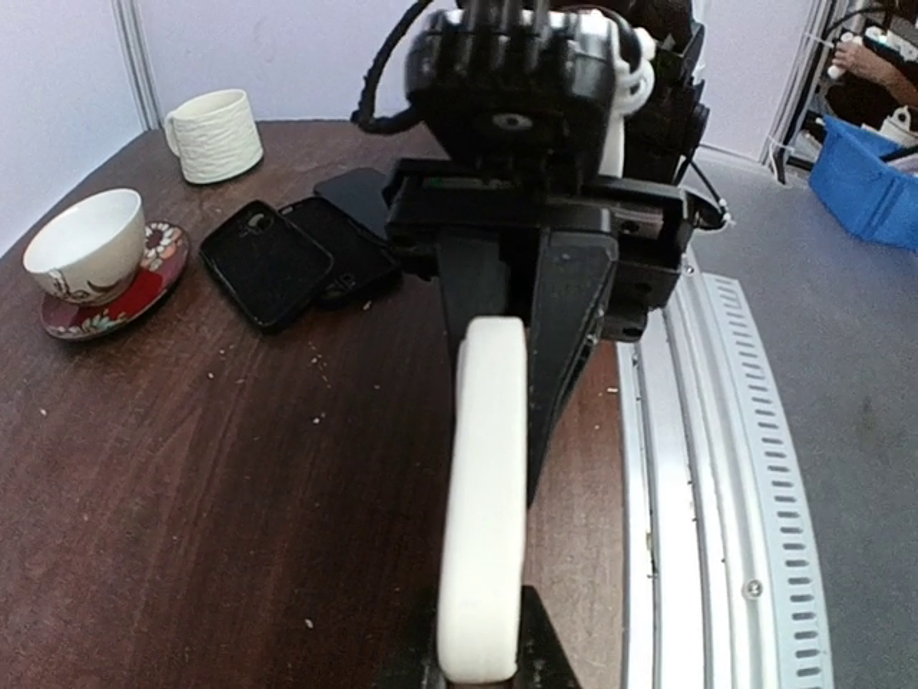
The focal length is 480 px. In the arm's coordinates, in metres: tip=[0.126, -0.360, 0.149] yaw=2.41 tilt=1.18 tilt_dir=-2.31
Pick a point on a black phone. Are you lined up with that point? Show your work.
Black phone: pixel (355, 193)
Spot straight below the gripper: (476, 609)
Gap right in the image: about -0.117 m
Gap up in the image: about 0.398 m
Image right, in the arm's axes = (cos(yaw), sin(yaw)) = (cos(2.41), sin(2.41)) = (-0.744, 0.668)
Image up, in the arm's axes = (-sin(yaw), cos(yaw)) = (-0.668, -0.744)
Move = gap right * image right + gap up * image up = -0.117 * (-0.744, 0.668) + 0.398 * (-0.668, -0.744) = (-0.179, -0.374) m
New position = tip + move = (0.126, -0.360) + (-0.179, -0.374) = (-0.053, -0.734) m
Length of the move = sqrt((-0.179)^2 + (-0.374)^2) = 0.415 m
Lined up (within 0.02 m)? 0.415 >= 0.02, so no
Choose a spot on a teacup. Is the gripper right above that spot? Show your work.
Teacup: pixel (83, 257)
Spot straight below the gripper: (476, 609)
Gap right in the image: about -0.287 m
Gap up in the image: about 0.214 m
Image right, in the arm's axes = (cos(yaw), sin(yaw)) = (cos(2.41), sin(2.41)) = (-0.744, 0.668)
Image up, in the arm's axes = (-sin(yaw), cos(yaw)) = (-0.668, -0.744)
Move = gap right * image right + gap up * image up = -0.287 * (-0.744, 0.668) + 0.214 * (-0.668, -0.744) = (0.071, -0.351) m
New position = tip + move = (0.126, -0.360) + (0.071, -0.351) = (0.197, -0.711) m
Length of the move = sqrt(0.071^2 + (-0.351)^2) = 0.358 m
Lined up (within 0.02 m)? 0.358 >= 0.02, so no
